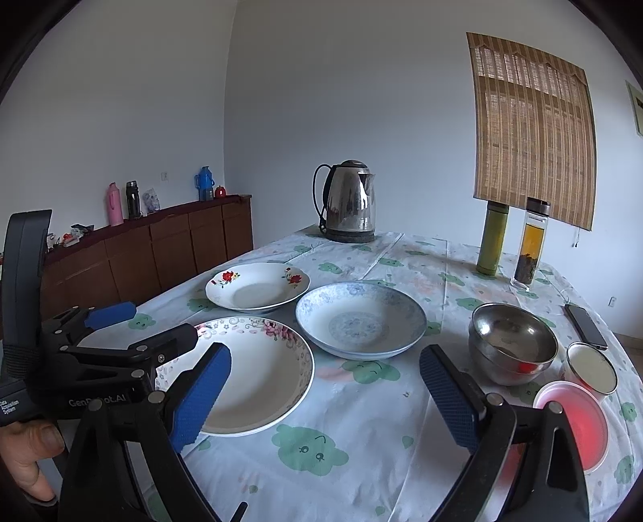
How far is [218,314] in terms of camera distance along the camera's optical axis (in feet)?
1.170

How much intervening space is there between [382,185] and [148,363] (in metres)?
1.972

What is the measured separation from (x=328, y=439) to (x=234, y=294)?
299 mm

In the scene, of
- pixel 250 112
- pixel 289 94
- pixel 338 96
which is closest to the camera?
pixel 338 96

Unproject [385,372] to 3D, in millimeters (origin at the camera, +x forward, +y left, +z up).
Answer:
(257, -69, -107)

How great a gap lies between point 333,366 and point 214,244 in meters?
2.210

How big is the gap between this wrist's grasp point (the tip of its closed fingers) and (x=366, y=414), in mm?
126

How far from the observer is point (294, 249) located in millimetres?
653

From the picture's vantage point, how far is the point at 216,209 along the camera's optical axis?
82.07 inches

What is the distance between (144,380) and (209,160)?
2.853 m

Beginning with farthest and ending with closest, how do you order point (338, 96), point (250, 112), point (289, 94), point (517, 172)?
point (250, 112) → point (289, 94) → point (338, 96) → point (517, 172)

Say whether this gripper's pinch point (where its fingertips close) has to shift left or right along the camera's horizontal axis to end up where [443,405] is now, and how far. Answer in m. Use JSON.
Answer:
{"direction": "right", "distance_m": 0.050}

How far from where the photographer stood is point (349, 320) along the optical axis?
0.346m

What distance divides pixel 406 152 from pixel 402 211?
46.9 centimetres

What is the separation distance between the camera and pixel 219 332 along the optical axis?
0.944 feet

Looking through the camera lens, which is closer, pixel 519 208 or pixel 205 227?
pixel 519 208

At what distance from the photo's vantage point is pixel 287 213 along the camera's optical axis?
2341 mm

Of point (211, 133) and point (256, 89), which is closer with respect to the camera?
point (256, 89)

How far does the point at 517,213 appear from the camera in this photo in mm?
1412

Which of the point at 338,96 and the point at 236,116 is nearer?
the point at 338,96

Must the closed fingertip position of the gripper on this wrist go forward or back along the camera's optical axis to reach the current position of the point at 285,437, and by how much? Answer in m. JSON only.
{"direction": "forward", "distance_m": 0.051}

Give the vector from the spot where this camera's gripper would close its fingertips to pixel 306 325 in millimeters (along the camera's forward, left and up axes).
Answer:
(182, 24, -26)

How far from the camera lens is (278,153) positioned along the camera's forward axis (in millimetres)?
2139

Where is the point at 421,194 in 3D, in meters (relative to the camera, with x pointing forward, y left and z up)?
(1.719, -0.745, 0.626)

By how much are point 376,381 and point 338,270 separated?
1.032ft

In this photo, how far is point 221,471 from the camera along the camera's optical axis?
13.9cm

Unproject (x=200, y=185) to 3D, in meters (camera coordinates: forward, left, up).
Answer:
(2.239, 1.303, 0.961)
